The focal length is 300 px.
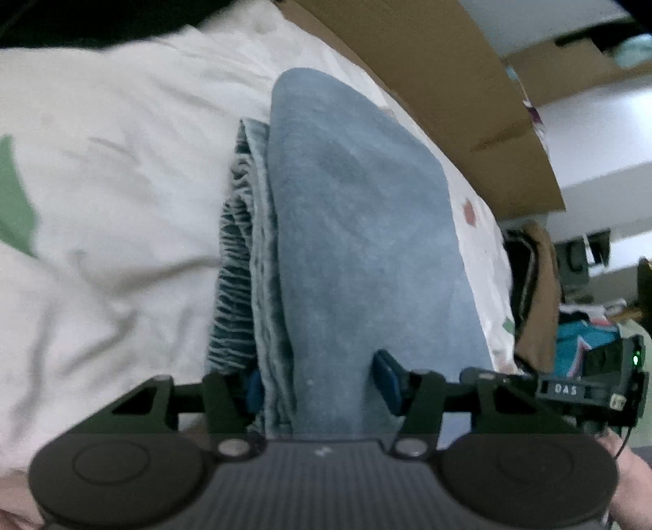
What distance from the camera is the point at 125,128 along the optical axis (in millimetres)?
139

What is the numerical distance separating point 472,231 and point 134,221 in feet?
1.88

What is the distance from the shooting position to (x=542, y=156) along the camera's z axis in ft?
1.48

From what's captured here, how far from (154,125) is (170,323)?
132mm

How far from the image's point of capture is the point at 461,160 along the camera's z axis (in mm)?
548

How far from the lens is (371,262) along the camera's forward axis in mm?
169

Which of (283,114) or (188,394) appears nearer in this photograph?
(188,394)

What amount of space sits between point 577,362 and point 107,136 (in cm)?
107.7

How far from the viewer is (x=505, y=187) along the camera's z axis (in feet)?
1.81

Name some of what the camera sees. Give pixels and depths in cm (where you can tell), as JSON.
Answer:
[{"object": "cardboard box", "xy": [440, 82], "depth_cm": 42.9}, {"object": "white bedsheet", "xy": [114, 171], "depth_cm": 13.4}, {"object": "green light", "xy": [636, 359]}]

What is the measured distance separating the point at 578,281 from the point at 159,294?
1.41m

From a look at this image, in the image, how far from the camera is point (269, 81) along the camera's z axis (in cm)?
24.0

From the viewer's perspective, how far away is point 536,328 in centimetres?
56.2

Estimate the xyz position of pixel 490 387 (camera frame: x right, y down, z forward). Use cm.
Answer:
(5.2, 3.3, 8.1)

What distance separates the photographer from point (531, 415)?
0.06 metres

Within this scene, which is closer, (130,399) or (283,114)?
(130,399)

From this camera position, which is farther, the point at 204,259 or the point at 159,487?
the point at 204,259

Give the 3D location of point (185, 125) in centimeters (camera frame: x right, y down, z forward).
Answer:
(-10.1, -11.4, 17.4)
